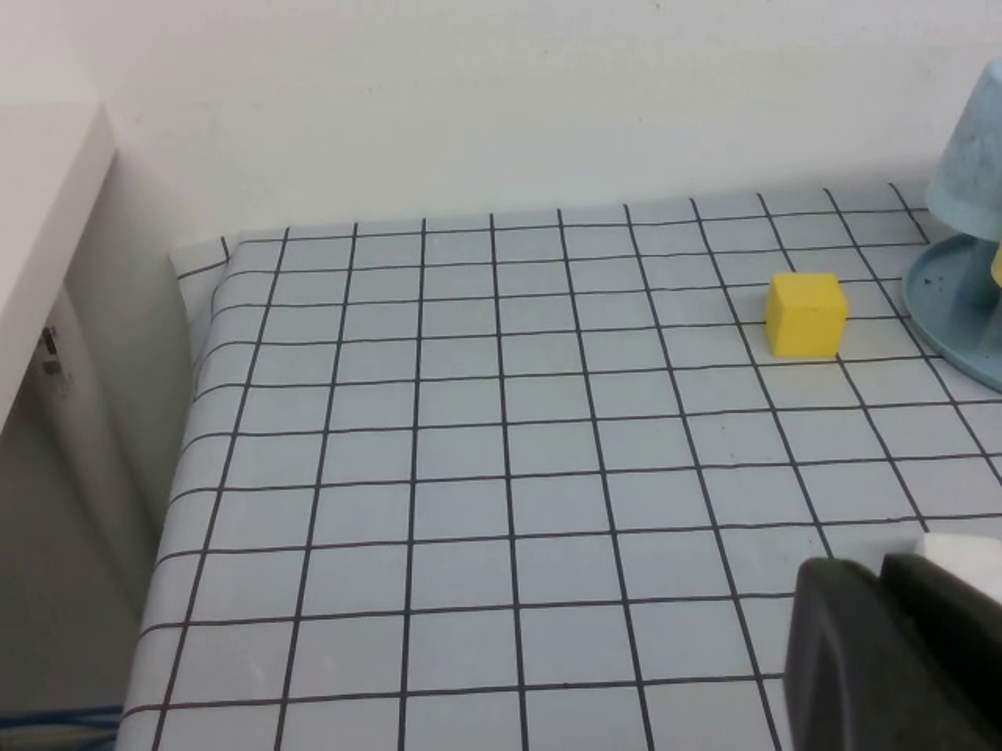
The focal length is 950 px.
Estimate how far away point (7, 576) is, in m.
0.942
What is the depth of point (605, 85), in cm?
68.2
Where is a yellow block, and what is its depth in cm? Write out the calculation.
Position in the image: (805, 305)
Opposite edges: (806, 273), (806, 355)
Size in the image = 355 - 273 = 82 px
Physical size: about 5.1 cm
Depth = focal length * physical size / size in the image = 950 * 5.1 / 82 = 59.1 cm
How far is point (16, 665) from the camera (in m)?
1.044
